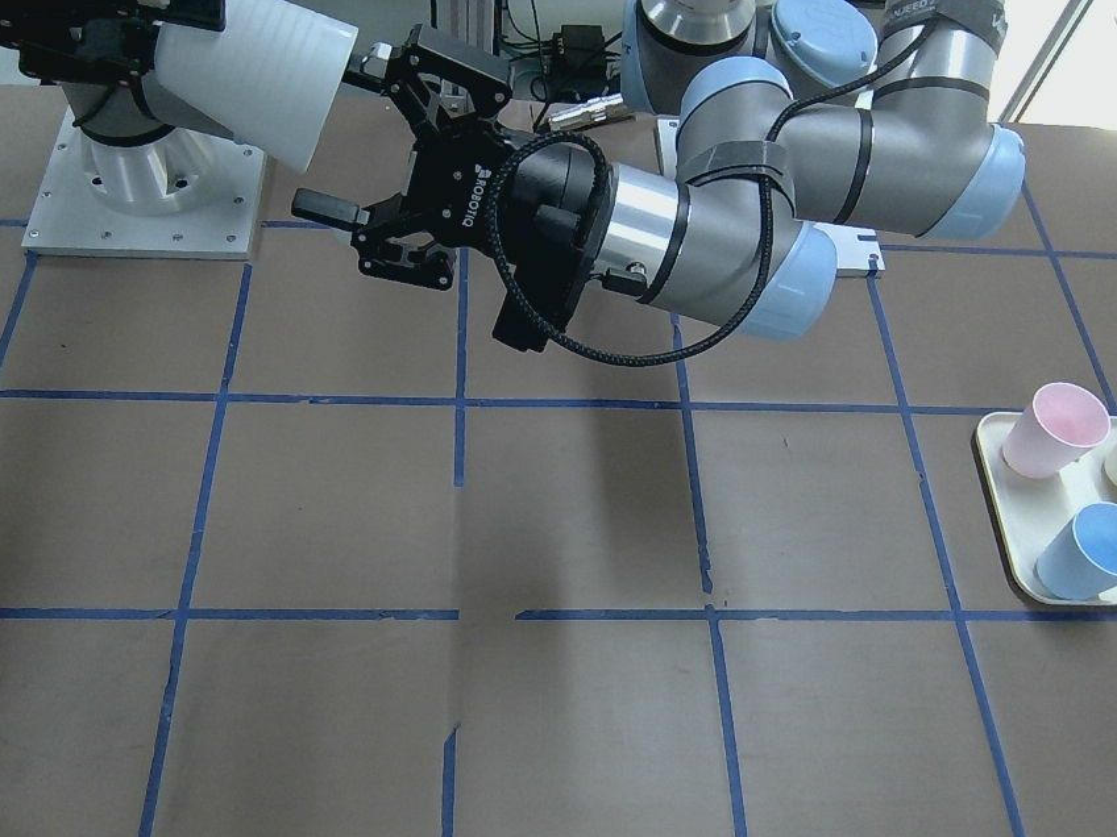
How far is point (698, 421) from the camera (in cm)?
97.5
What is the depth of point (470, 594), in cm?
86.2
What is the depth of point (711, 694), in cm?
82.7
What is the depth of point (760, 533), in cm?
90.8
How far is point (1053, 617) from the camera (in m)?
0.876
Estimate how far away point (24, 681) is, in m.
0.803
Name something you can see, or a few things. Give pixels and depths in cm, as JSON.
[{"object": "frosted white cup", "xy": [268, 79], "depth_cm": 44.8}, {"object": "blue cup near pink", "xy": [1104, 544], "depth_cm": 87.6}, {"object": "cream plastic tray", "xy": [1070, 537], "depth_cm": 84.5}]
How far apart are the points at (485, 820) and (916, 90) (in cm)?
63.1
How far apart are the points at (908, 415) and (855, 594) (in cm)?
22.9
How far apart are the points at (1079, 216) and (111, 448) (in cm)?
117.1
